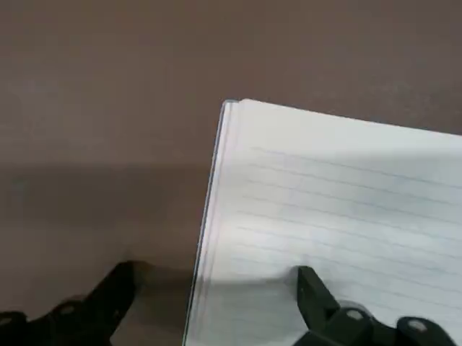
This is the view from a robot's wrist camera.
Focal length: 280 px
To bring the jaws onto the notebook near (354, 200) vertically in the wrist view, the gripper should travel 1.7 inches up.
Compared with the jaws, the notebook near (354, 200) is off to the right.
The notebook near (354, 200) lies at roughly 5.3 inches from the camera.
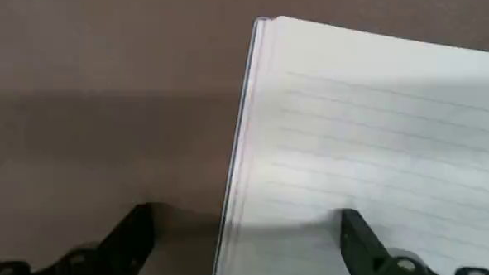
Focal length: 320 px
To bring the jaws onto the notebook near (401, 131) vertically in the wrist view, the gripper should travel 1.7 inches up.
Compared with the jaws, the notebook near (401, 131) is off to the right.
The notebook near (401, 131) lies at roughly 5.3 inches from the camera.
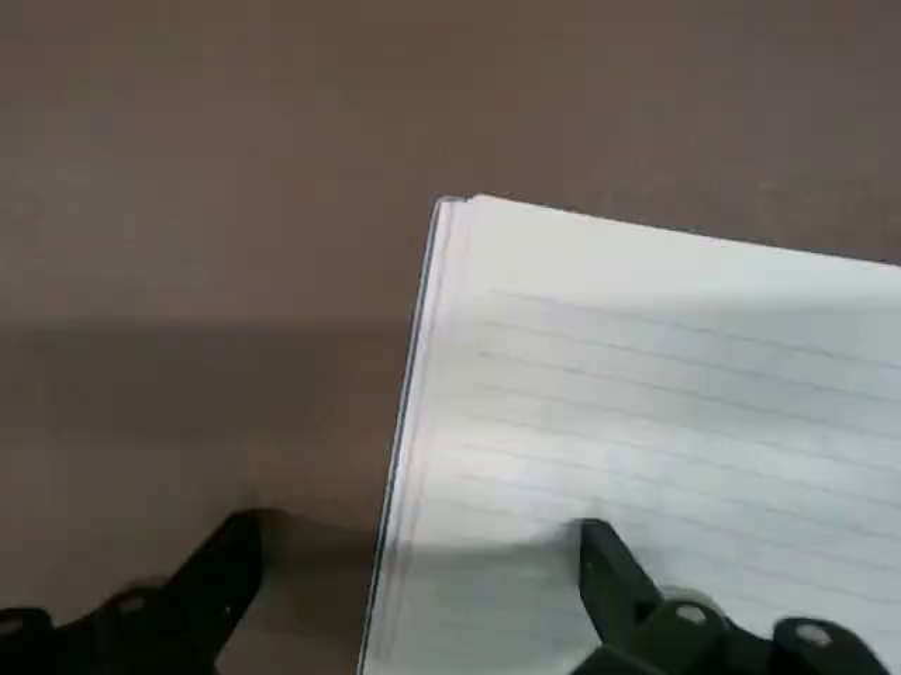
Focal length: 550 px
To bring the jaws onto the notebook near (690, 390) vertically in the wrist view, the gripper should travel 1.6 inches up.
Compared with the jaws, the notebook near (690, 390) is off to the right.
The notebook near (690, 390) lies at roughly 5.3 inches from the camera.
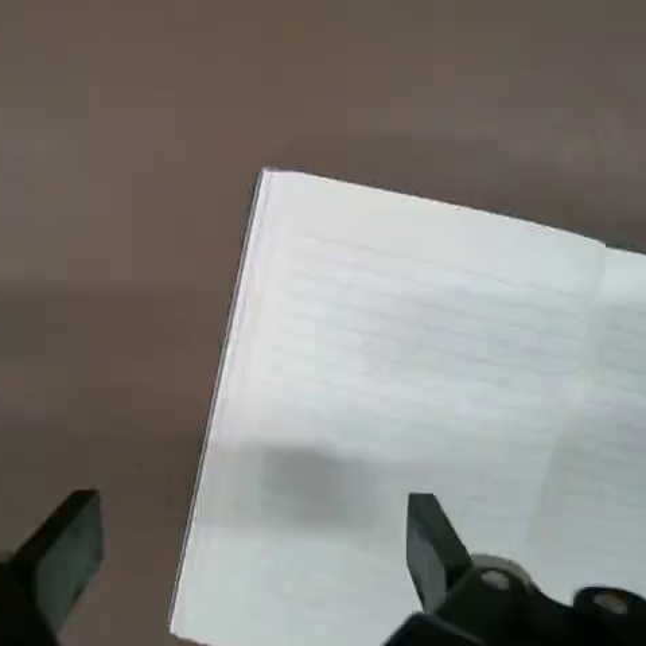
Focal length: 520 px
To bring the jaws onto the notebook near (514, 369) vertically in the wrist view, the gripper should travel 1.1 inches up.
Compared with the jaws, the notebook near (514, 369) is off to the right.
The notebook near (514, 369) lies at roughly 8.3 inches from the camera.
